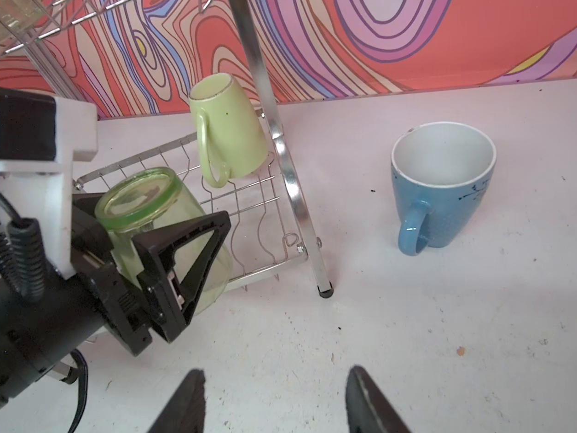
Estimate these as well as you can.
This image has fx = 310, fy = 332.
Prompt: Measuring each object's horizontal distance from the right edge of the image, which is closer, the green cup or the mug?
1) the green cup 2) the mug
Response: 2)

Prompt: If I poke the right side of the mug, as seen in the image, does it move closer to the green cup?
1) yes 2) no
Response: 1)

